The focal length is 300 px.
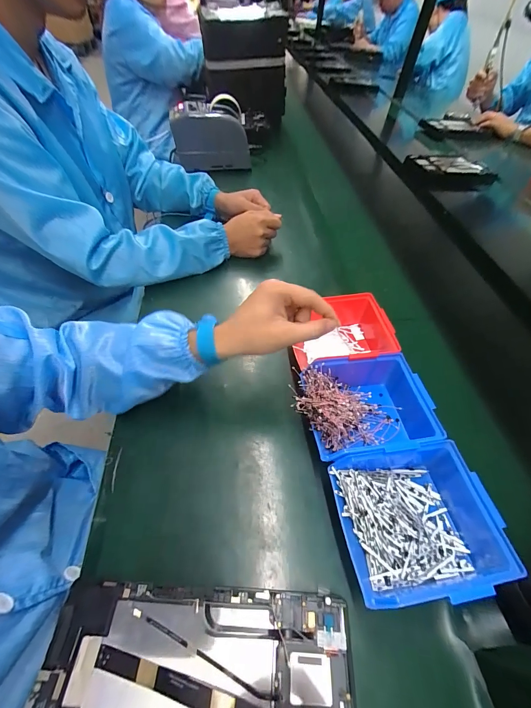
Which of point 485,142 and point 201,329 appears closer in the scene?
point 201,329

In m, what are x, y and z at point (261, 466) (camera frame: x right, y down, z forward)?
(-0.005, 0.135, 0.358)

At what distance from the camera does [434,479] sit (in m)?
0.35

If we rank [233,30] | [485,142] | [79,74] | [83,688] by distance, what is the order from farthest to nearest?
[485,142]
[233,30]
[79,74]
[83,688]

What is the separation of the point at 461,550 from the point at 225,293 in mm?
523

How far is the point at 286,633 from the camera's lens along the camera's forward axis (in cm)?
24.7

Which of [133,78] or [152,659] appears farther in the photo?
[133,78]

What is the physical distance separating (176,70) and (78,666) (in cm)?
180.1

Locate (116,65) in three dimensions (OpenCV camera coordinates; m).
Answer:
(-0.639, -1.235, 1.278)

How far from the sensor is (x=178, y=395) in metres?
0.42

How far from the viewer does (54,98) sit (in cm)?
49.7

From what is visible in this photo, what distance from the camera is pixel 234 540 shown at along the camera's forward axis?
1.019ft

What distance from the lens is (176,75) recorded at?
1283 mm

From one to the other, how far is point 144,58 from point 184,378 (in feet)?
5.36

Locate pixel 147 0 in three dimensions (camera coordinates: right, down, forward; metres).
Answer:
(-0.483, -1.443, 1.219)

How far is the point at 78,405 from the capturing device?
0.36 metres

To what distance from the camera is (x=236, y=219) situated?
578mm

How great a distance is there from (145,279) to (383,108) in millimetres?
2468

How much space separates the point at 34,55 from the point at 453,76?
215.3 cm

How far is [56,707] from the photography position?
0.22m

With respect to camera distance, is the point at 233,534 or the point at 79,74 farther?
the point at 79,74

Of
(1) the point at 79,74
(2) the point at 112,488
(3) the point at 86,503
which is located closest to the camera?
(2) the point at 112,488

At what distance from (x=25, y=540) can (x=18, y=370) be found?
18.0cm
